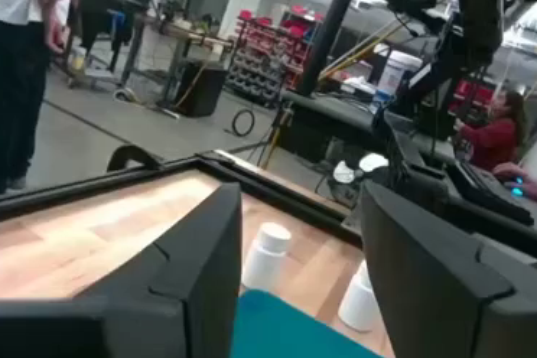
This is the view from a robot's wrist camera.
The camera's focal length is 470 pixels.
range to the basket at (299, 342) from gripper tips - 38.5 cm.
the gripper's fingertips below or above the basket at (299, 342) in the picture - Above.
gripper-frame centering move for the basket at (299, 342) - 2.5 cm to the right, 29.3 cm down.
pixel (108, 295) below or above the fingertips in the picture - Below.
